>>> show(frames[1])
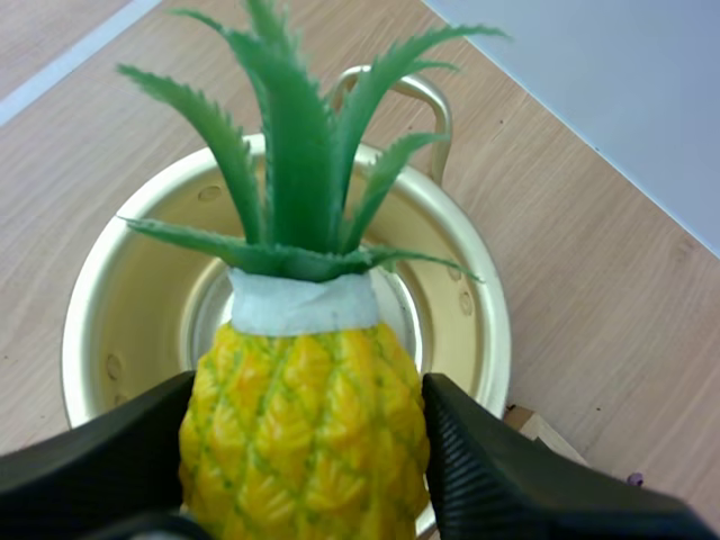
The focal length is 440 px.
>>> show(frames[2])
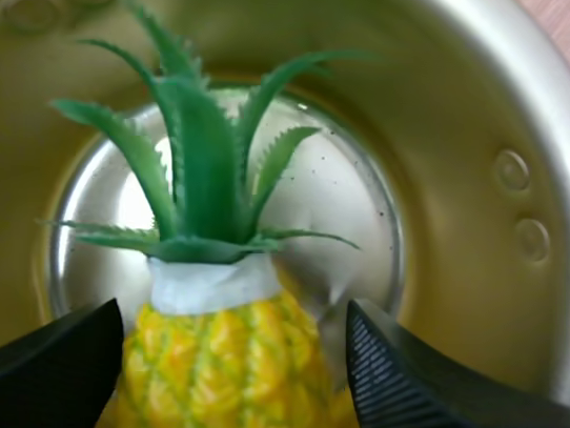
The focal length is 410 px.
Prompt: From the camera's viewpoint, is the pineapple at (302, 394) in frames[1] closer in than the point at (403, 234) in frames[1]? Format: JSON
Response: {"value": true}

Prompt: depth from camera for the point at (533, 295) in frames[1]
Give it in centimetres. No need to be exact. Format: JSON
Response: {"value_cm": 24}

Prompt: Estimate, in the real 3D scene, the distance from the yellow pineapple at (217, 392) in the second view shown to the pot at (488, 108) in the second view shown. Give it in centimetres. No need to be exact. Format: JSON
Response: {"value_cm": 8}

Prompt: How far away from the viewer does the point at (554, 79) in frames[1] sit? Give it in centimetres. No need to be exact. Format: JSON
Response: {"value_cm": 26}

